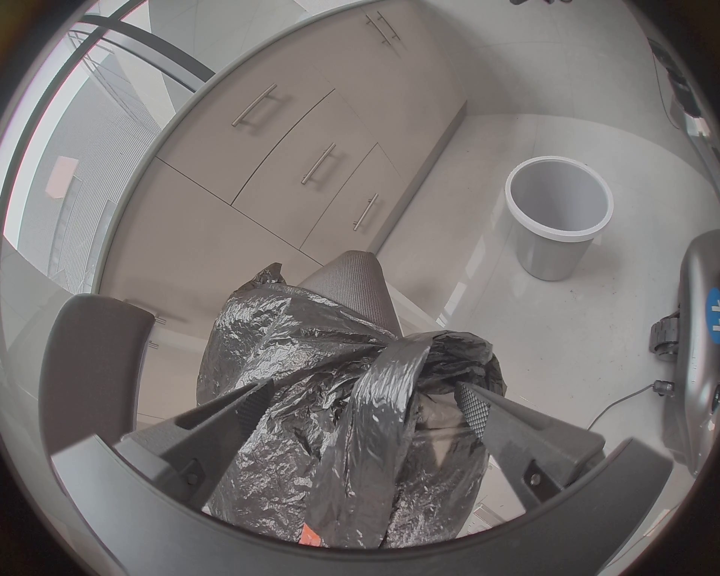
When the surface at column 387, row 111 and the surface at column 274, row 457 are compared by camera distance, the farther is the surface at column 387, row 111.
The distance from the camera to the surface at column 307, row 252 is 57.1 cm.
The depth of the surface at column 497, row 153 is 64.6 cm.
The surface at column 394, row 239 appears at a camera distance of 80.8 cm.
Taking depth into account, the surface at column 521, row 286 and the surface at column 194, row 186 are 85.5 cm apart.
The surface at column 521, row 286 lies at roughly 44.3 cm from the camera.
